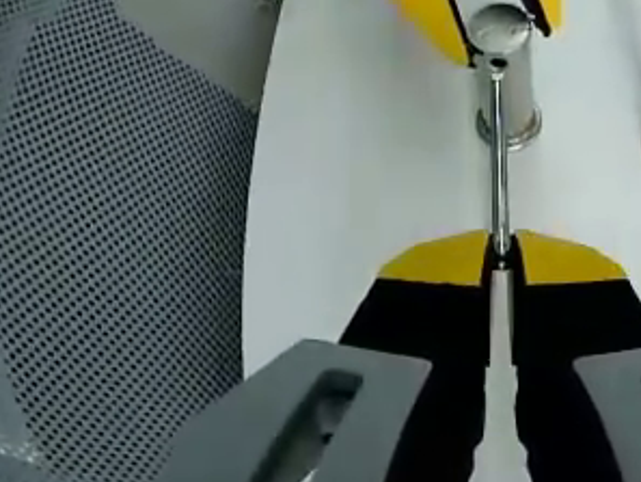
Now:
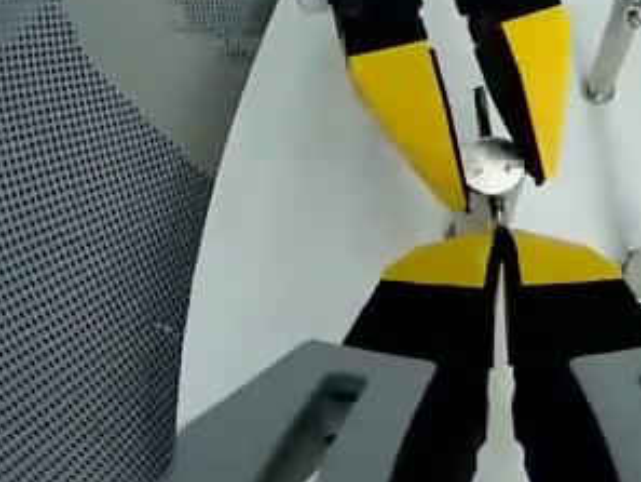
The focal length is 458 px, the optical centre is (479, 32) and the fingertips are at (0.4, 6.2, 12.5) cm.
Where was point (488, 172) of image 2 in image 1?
[494, 35]
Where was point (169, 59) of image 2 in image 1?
[210, 13]
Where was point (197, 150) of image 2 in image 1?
[245, 92]
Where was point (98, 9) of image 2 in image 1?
out of view
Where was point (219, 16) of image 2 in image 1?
out of view
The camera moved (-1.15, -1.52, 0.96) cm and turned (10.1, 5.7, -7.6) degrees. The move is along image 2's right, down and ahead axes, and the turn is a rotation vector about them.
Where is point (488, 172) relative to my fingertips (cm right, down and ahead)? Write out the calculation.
Match in image 1: (494, 35)
Lens distortion: too large to triangulate
Estimated depth ~ 12.1 cm
Right of the camera = (x - centre x) * depth / focal length = (488 - 479) * 12.1 / 458 = 0.2 cm
Down from the camera = (y - centre y) * depth / focal length = (172 - 32) * 12.1 / 458 = 3.7 cm
Offset = (right, down, depth) - fingertips = (0.2, 3.7, 12.1) - (0.4, 6.2, 12.5) = (-0.2, -2.5, -0.4) cm
Between the fingers? no
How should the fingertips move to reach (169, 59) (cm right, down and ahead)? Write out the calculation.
Match in image 1: (210, 13)
Lens distortion: too large to triangulate
Estimated depth ~ 21.5 cm
Right of the camera ~ -17.5 cm
Down from the camera ~ 1.5 cm
Offset = (right, down, depth) - fingertips = (-17.5, 1.5, 21.5) - (0.4, 6.2, 12.5) = (-17.9, -4.7, 9.0) cm
Between the fingers? no
